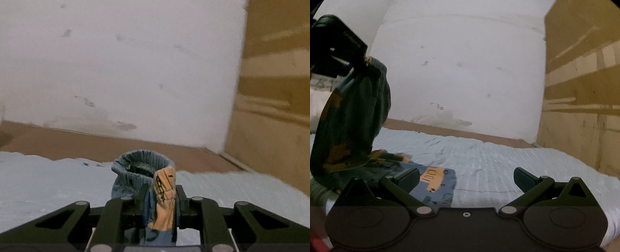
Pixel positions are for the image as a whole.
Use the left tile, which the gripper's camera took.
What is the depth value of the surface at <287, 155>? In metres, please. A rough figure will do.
1.0 metres
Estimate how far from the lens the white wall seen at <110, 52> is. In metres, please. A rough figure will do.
1.5 metres
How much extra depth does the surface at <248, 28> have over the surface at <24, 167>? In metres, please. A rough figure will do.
1.0 metres
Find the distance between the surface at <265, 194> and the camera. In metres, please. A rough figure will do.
0.6 metres
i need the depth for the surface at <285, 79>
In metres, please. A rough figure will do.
1.1 metres
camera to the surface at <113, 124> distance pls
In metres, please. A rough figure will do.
1.6 metres
